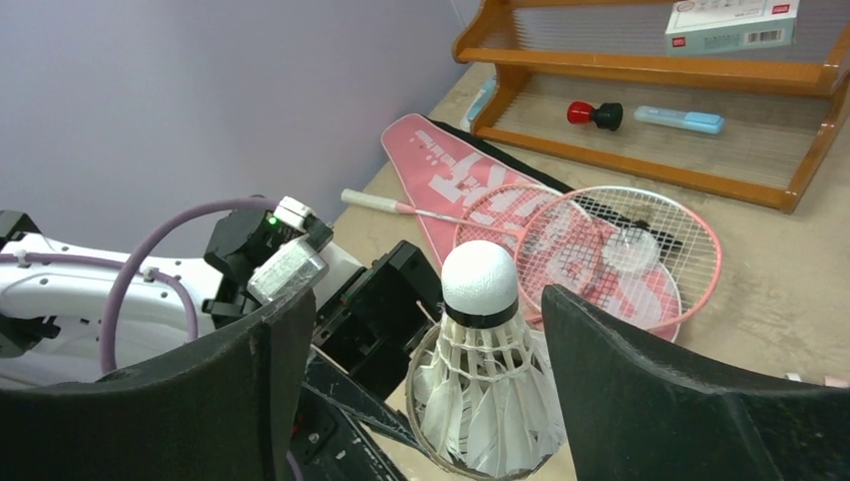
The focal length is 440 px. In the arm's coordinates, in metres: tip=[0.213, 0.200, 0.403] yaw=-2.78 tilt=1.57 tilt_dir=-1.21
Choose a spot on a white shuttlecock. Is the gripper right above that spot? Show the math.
White shuttlecock: at (491, 425)
Going straight down, the gripper lands at: (447, 311)
Error right in the picture ≈ 0.002 m
Error up in the picture ≈ -0.033 m
Picture right, in the arm's axes = (cos(yaw), sin(yaw)) = (cos(-2.78), sin(-2.78)) = (-0.935, -0.354)
Picture up, in the arm's axes = (-sin(yaw), cos(yaw)) = (0.354, -0.935)
Move = error right × picture right + error up × picture up = 0.002 × (-0.935, -0.354) + (-0.033) × (0.354, -0.935) = (-0.014, 0.030) m
Goal = tip + move = (0.213, 0.200) + (-0.014, 0.030) = (0.199, 0.230) m
Length of the move = √((-0.014)² + 0.030²) = 0.033 m
Lined up (within 0.02 m)? 0.033 ≥ 0.02, so no
